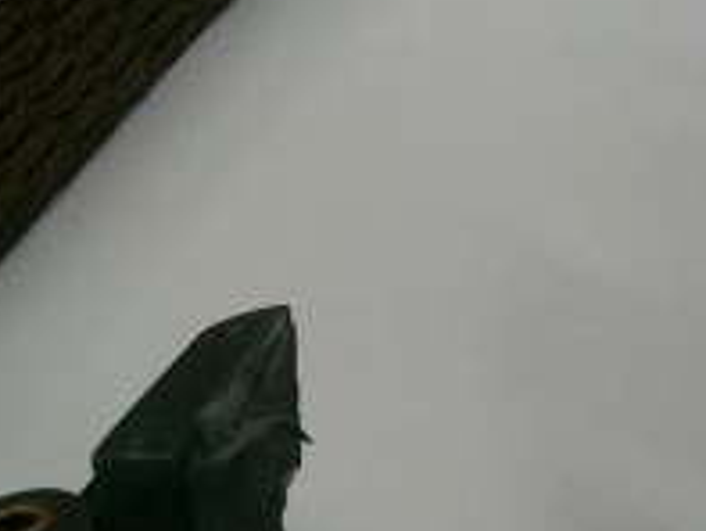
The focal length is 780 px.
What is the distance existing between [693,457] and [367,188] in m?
0.135

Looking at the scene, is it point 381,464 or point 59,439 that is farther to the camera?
point 59,439

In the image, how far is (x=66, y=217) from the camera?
1.061 feet

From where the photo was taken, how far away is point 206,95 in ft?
1.059

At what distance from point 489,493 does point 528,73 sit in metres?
0.137

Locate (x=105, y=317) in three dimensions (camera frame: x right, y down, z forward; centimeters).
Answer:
(-8.3, 1.9, 28.3)

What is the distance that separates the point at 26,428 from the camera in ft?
0.895

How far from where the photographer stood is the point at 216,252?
0.275 metres

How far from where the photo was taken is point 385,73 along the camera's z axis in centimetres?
28.2

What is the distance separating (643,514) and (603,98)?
126 millimetres

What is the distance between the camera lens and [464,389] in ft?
0.670

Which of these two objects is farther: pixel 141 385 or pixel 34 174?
pixel 34 174

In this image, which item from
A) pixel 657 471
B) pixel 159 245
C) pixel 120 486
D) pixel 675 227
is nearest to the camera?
pixel 120 486

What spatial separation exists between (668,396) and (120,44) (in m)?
0.248

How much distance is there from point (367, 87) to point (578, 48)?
0.076 meters

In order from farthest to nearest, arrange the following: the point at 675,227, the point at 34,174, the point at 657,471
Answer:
the point at 34,174 > the point at 675,227 > the point at 657,471

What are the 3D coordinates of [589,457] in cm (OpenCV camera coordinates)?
(5.7, 4.6, 17.9)

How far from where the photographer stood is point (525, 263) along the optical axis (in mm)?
215

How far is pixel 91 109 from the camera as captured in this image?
326mm

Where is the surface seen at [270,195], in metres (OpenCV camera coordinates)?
(-0.027, -0.024, 0.277)

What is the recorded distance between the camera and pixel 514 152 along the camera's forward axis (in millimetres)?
237

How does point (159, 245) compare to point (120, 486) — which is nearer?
point (120, 486)

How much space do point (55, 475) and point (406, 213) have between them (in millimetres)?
137
